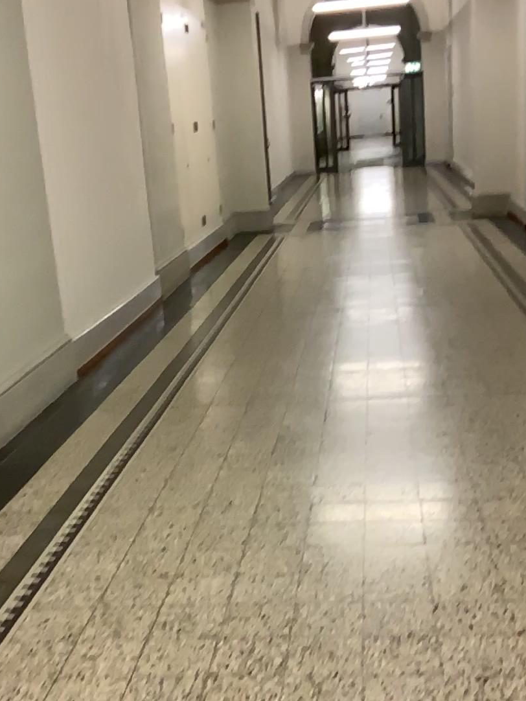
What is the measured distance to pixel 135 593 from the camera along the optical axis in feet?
10.4

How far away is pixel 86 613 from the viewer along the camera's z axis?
3062 mm

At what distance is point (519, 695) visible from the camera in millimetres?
2485

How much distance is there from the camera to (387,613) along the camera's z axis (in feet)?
9.66

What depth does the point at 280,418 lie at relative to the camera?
487cm

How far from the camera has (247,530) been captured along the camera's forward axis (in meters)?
3.60

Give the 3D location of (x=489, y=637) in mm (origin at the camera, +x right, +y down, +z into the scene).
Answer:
(609, 771, 2775)

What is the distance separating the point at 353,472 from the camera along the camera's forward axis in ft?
13.5

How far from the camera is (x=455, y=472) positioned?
406 centimetres

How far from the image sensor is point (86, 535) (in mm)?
3656
